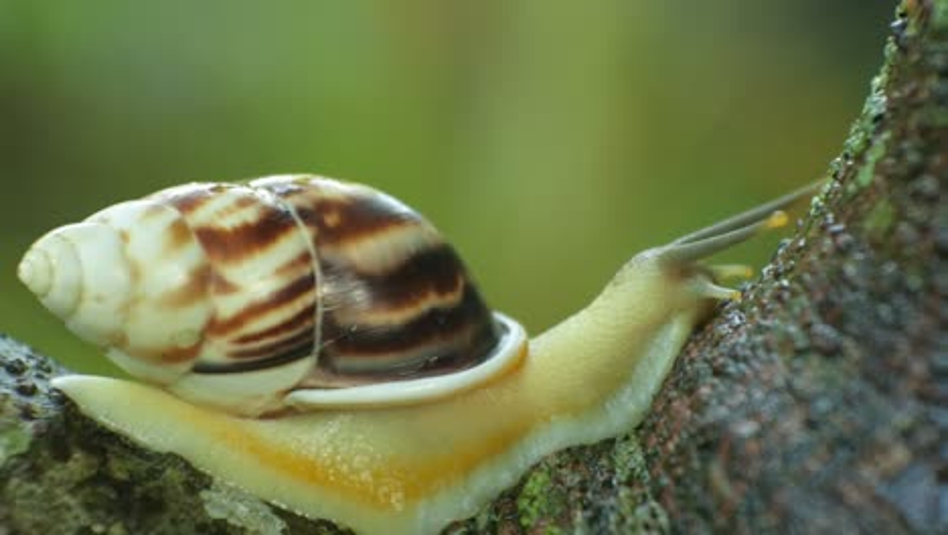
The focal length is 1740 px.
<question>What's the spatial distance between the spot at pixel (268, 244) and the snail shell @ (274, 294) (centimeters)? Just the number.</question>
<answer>0.5</answer>
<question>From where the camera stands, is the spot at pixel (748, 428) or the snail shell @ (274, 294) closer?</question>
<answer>spot at pixel (748, 428)</answer>
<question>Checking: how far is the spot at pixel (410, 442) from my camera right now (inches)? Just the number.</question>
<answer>6.8</answer>
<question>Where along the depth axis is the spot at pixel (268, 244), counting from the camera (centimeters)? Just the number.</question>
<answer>16.8</answer>
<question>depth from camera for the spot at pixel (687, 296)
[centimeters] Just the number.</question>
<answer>16.4</answer>
